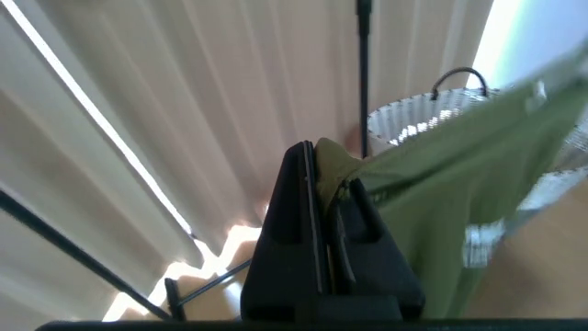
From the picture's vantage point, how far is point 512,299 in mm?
892

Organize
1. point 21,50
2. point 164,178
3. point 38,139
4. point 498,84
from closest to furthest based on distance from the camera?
point 21,50
point 38,139
point 164,178
point 498,84

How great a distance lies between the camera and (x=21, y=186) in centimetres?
63.8

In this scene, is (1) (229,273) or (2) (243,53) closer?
(2) (243,53)

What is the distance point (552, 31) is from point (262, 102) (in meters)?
1.095

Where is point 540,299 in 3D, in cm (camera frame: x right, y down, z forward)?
(74.0, 39.9, 88.1)

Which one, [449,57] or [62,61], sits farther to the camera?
[449,57]

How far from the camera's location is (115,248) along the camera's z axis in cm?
89.1

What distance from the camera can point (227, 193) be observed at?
99.0 cm

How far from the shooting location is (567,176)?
2.090ft

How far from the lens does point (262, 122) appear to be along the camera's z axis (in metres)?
0.890

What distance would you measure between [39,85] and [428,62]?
1176 mm

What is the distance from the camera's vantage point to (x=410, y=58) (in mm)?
1064

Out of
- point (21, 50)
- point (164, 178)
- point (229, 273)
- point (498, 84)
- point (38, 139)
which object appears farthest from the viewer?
point (498, 84)

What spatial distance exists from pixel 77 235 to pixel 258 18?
725 mm

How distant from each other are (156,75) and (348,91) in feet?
1.991

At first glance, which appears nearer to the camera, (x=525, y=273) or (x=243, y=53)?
(x=243, y=53)

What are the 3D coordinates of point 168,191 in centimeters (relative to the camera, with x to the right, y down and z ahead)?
(-35.0, 7.4, 84.7)

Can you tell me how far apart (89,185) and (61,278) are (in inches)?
12.86

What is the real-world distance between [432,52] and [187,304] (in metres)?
1.271

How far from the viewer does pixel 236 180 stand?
0.959 m

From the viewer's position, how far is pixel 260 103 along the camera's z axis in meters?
0.842

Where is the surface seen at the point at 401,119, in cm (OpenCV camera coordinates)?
(33.9, -14.0, 92.2)
